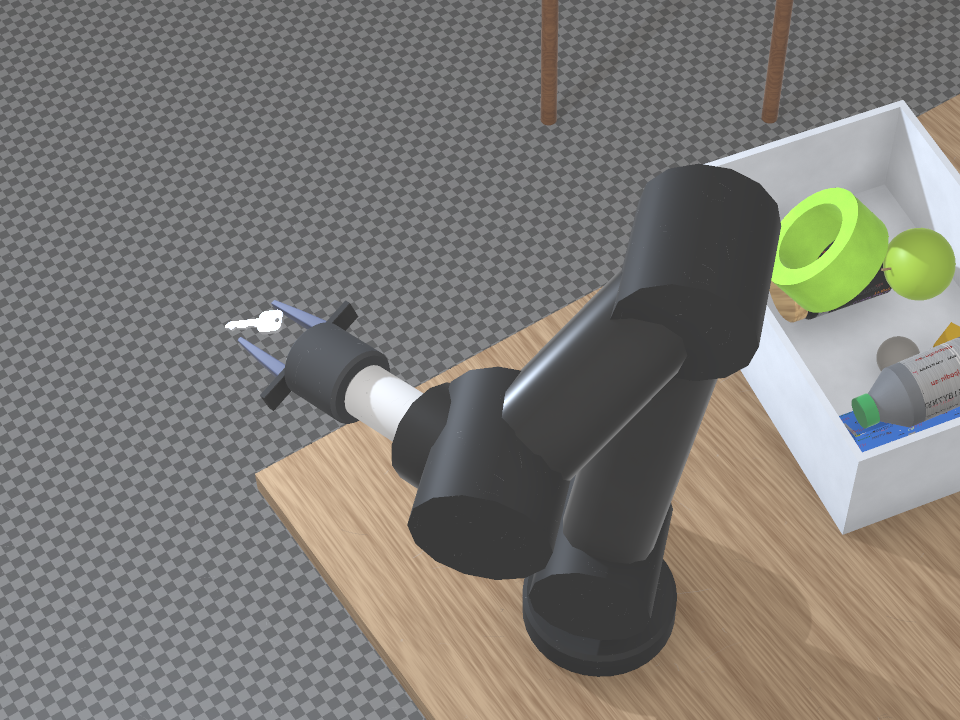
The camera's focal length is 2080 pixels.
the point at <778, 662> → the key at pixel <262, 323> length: 0.57 meters
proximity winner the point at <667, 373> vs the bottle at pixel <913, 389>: the point at <667, 373>
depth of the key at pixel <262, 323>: 1.67 meters
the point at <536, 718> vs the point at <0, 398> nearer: the point at <536, 718>
